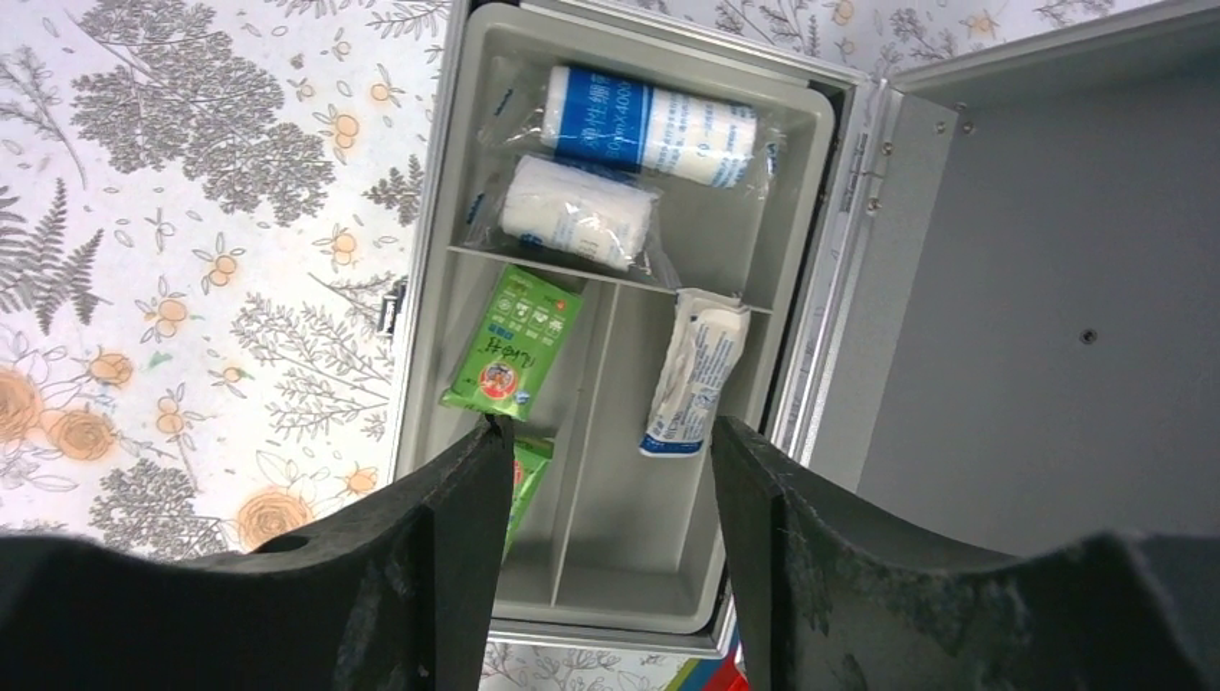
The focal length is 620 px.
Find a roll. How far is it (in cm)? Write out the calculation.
Pixel: (620, 123)
Endpoints: (545, 106), (751, 148)
Apparent size = sqrt((751 - 545)^2 + (148 - 106)^2) = 210 px
Actual size ≈ 8.1 cm
Depth = focal length * actual size / apparent size = 620 * 8.1 / 210 = 23.9 cm
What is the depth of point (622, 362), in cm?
28.2
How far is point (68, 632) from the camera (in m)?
0.03
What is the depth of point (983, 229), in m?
0.23
